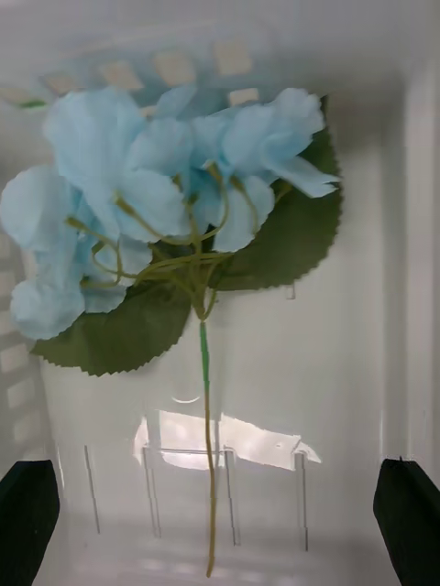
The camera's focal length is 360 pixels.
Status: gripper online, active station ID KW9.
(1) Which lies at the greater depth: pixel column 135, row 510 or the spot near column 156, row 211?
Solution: Pixel column 135, row 510, it's more distant.
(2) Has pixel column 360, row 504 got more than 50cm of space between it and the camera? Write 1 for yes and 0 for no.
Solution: 0
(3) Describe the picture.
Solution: An artificial light blue flower with green leaves and a thin stem lies in a white plastic bin, with two dark gripper tips at the lower edges.
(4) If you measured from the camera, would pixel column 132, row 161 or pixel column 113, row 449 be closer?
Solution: Pixel column 132, row 161 is nearer.
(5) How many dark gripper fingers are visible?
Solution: There are two dark gripper fingers visible.
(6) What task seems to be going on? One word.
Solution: Grasping
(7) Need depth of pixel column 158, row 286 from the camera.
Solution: About 22.5cm.
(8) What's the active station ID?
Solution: Station ID KW9
